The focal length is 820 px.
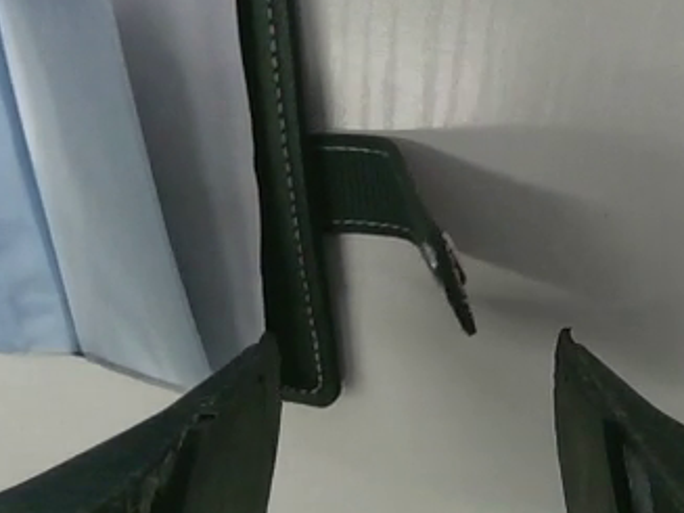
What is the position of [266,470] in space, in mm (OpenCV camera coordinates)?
(-12, 35, 137)

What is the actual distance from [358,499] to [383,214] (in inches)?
3.17

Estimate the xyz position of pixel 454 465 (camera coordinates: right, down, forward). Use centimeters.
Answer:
(2.6, 4.9, 18.9)

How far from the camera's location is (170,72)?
0.168 m

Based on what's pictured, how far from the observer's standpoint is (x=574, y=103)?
143 millimetres

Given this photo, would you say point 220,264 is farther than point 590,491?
Yes

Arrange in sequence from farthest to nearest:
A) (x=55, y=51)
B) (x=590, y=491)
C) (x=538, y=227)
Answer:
(x=55, y=51) → (x=538, y=227) → (x=590, y=491)

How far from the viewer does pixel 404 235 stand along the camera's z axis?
167 mm

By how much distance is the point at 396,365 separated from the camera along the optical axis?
18.5 centimetres

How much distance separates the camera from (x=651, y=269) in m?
0.149

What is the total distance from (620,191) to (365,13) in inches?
2.28

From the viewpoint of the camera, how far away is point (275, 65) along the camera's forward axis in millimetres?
161

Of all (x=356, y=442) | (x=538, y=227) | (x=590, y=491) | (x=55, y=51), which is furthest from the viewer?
(x=356, y=442)

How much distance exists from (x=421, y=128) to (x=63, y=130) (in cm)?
7.9

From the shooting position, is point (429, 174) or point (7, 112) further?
point (7, 112)

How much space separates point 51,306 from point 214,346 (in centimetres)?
4.9

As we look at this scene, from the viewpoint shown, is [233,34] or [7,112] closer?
[233,34]

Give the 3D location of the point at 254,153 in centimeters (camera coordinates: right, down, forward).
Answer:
(-1.7, -2.0, 16.7)

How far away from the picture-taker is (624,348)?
6.23 inches

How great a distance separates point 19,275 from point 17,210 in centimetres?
1.8

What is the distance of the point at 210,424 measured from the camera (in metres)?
0.108

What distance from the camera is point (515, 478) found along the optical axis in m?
0.183

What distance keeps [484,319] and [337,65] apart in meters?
0.059
